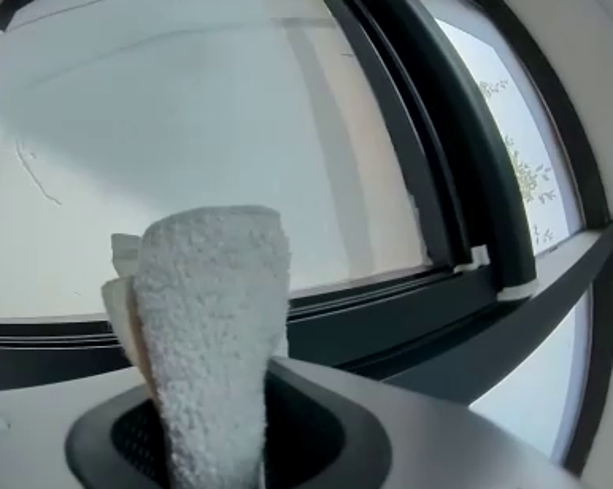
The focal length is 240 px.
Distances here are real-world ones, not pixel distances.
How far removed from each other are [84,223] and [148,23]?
294mm

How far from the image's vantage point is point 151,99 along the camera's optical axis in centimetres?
20.4

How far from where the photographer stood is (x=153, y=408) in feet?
0.191

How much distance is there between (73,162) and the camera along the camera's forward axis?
0.560 ft

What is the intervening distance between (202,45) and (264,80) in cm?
9.8

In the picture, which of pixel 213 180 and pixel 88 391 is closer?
pixel 88 391

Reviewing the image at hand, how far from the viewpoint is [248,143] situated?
0.232 metres

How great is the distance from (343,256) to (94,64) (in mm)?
388

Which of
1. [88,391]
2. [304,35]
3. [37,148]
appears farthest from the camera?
[304,35]

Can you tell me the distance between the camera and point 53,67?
0.159 metres

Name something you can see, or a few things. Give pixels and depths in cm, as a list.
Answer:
- cloth [204,350]: 6.7 cm

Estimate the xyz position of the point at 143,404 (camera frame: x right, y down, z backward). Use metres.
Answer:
(-0.047, 0.050, -0.054)

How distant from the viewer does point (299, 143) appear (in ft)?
0.816

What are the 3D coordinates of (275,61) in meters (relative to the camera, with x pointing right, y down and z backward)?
(-0.027, -0.228, -0.256)

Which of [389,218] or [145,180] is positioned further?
[389,218]

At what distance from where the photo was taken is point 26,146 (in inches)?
5.81

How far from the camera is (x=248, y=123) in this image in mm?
235

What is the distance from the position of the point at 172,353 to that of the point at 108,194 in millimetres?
211
